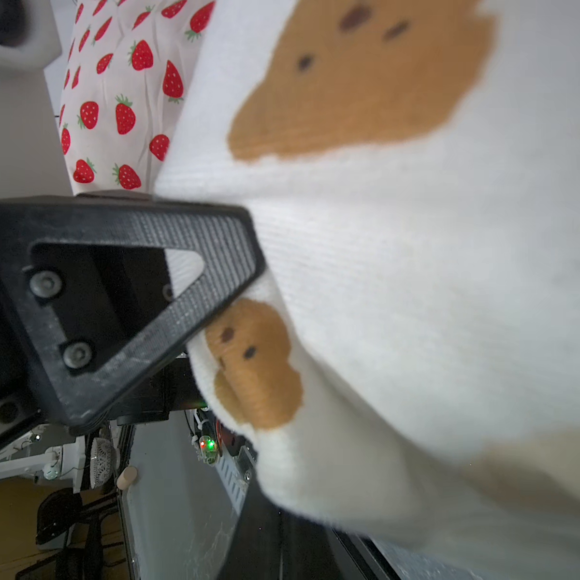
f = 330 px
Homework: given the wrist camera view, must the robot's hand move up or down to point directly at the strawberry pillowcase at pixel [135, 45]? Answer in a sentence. In my own camera frame, to point at the strawberry pillowcase at pixel [135, 45] I have to go up.
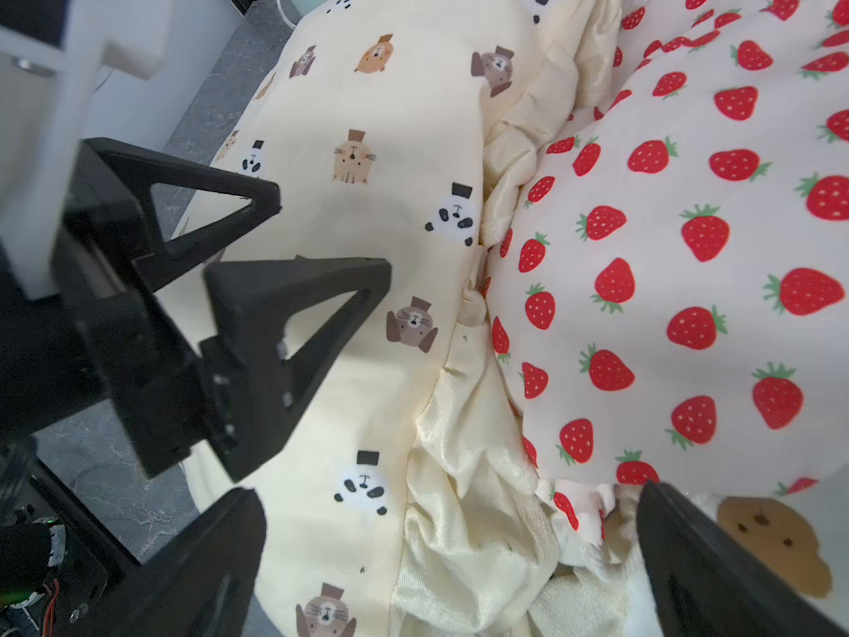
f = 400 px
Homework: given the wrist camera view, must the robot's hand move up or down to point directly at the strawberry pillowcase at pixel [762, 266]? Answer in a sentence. In my own camera frame, to point at the strawberry pillowcase at pixel [762, 266] I have to go up.
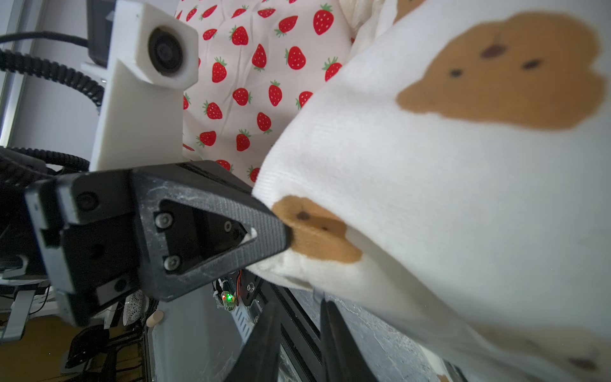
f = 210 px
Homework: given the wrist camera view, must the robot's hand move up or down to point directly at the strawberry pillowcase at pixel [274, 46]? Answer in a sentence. In my own camera frame, to point at the strawberry pillowcase at pixel [274, 46] I have to go up.
